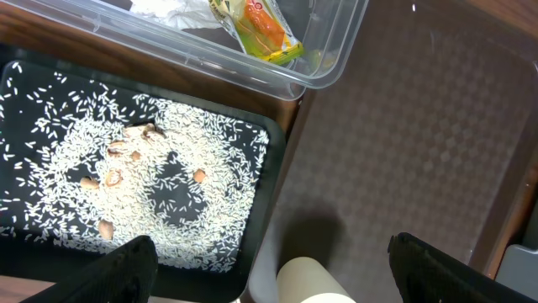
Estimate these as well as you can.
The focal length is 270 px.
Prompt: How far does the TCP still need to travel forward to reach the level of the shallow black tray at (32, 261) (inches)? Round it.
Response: 4 inches or so.

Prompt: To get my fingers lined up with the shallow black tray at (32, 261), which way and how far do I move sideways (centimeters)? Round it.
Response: For the shallow black tray at (32, 261): 22 centimeters left.

